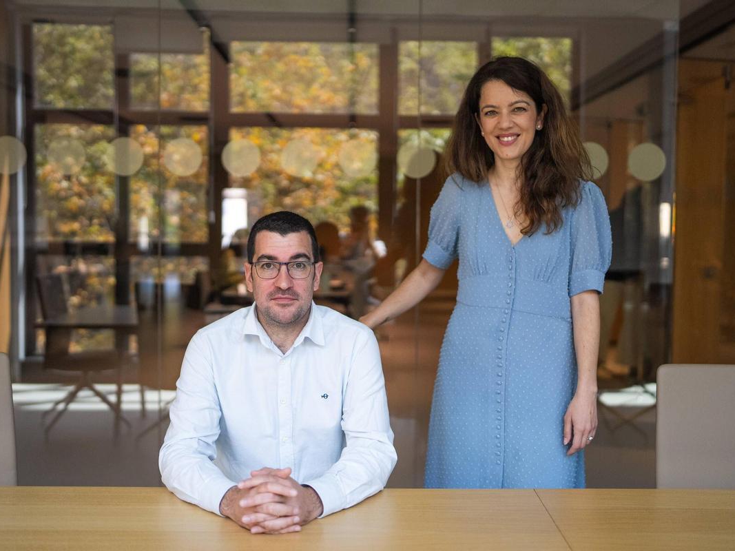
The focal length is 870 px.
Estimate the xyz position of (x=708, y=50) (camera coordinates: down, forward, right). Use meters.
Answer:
(-1.40, 5.42, 2.13)

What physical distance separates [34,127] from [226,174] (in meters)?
1.22

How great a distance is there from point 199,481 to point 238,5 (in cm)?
410

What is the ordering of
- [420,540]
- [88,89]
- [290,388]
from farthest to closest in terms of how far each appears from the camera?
[88,89] → [290,388] → [420,540]

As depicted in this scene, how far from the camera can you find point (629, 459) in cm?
549

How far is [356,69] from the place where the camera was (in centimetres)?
538

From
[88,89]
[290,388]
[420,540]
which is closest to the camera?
[420,540]

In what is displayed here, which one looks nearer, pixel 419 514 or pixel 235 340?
pixel 419 514

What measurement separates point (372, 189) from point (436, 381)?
2647mm

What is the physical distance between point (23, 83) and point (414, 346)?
2903 millimetres

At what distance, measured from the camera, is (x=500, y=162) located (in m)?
2.78

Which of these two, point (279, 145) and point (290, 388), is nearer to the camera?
point (290, 388)

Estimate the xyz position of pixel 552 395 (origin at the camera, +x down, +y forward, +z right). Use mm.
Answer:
(371, 2688, 570)

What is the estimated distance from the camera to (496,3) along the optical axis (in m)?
5.39

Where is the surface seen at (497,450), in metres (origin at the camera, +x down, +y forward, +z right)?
(0.54, 2.68, 0.40)

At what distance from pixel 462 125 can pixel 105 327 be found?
3.39 metres

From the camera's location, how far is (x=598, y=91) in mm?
5397

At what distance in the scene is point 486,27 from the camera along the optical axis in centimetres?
539

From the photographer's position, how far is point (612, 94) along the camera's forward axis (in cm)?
540

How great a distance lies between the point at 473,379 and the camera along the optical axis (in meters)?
2.73

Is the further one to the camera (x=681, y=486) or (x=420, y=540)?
(x=681, y=486)

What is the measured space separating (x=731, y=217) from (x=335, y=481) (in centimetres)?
436

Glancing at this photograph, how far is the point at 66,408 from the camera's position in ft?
18.2
